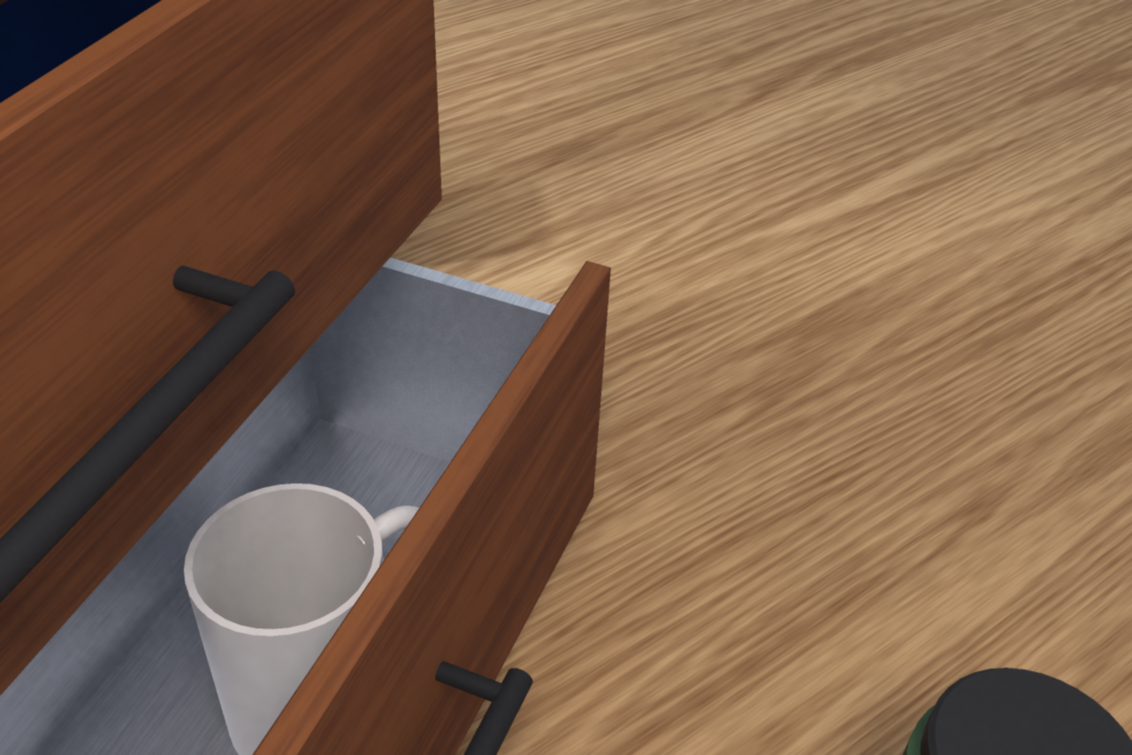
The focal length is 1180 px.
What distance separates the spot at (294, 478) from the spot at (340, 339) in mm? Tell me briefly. About 81 mm.
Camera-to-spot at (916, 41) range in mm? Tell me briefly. About 1068 mm.
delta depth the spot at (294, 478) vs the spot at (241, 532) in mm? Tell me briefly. Roughly 145 mm farther from the camera.
